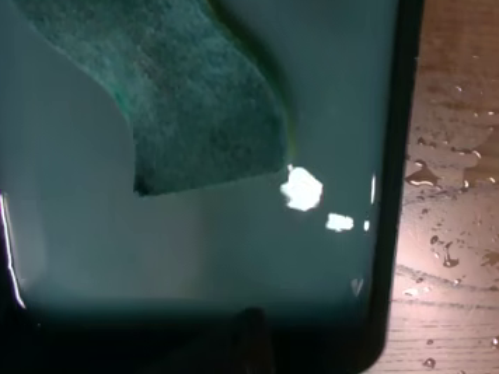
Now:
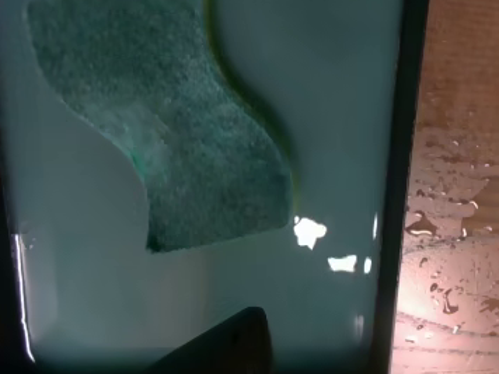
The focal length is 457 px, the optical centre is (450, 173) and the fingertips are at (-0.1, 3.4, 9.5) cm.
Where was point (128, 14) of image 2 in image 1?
out of view
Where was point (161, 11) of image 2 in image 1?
out of view
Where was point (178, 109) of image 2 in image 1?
[163, 40]
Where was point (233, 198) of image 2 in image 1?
[224, 139]
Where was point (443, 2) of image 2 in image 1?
out of view
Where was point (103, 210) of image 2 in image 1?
[87, 152]
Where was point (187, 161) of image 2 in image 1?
[173, 98]
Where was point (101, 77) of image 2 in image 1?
[76, 3]
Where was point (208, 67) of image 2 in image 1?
out of view
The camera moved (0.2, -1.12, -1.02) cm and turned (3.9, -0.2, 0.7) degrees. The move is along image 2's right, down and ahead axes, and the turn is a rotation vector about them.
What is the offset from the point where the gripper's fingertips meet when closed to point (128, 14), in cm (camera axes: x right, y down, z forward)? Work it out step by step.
Match in image 1: out of view, so can't triangulate
Depth ≈ 17.6 cm
Right of the camera ≈ -12.6 cm
Down from the camera ≈ -6.2 cm
From the fingertips = (right, down, depth) − fingertips = (-12.6, -6.2, 17.6) − (-0.1, 3.4, 9.5) = (-12.5, -9.6, 8.1) cm
If I closed now, would that point be between the fingertips? no
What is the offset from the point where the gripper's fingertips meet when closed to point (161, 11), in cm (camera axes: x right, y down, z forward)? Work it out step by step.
Match in image 1: out of view, so can't triangulate
Depth ≈ 17.8 cm
Right of the camera ≈ -11.4 cm
Down from the camera ≈ -6.4 cm
From the fingertips = (right, down, depth) − fingertips = (-11.4, -6.4, 17.8) − (-0.1, 3.4, 9.5) = (-11.3, -9.8, 8.3) cm
If I closed now, would that point be between the fingertips? no
